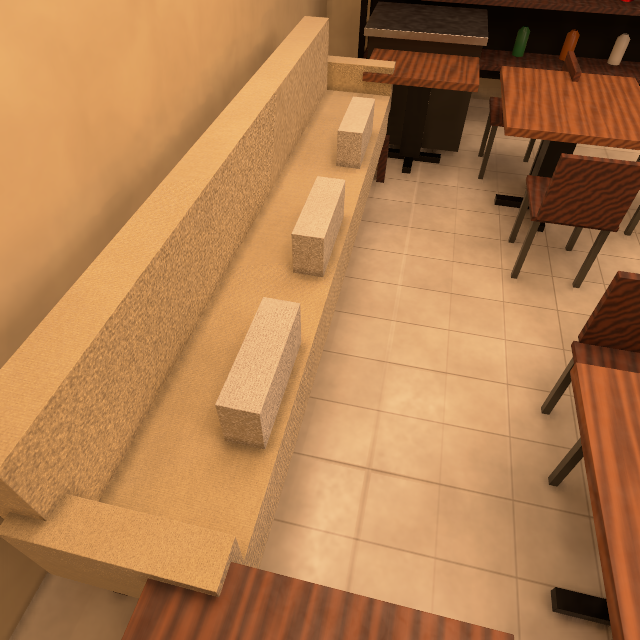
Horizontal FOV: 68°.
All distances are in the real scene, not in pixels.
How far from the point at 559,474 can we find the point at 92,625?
1839 mm

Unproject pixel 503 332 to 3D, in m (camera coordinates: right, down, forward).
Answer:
(1.003, 0.068, 2.612)

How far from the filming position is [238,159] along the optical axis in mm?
1910

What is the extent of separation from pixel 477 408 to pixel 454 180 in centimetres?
207.5

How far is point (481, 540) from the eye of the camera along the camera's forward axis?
1865 millimetres

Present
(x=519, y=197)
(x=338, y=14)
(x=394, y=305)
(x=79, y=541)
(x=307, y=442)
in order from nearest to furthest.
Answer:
(x=79, y=541), (x=307, y=442), (x=394, y=305), (x=519, y=197), (x=338, y=14)

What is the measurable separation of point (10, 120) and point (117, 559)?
1153 millimetres

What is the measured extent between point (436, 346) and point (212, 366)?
1328 millimetres

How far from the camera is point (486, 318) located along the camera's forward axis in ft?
8.803

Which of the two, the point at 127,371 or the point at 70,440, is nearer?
the point at 70,440

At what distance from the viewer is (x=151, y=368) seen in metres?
1.493

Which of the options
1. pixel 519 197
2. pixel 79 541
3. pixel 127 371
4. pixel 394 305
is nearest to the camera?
pixel 79 541

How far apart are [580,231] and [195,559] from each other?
2.916 m

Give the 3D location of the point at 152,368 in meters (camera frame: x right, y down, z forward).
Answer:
(-0.526, 0.152, 1.499)

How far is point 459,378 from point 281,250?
3.600ft

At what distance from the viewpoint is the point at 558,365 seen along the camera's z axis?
246.0 centimetres

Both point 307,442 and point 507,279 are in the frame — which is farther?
point 507,279

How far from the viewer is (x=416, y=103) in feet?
11.536

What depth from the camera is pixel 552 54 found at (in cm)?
407.1

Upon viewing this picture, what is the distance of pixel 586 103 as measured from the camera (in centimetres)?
285.4

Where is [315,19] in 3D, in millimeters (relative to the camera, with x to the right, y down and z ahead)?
(-28, -1873, 2978)

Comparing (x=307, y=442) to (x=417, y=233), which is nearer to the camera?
(x=307, y=442)

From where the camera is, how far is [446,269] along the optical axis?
296.7cm
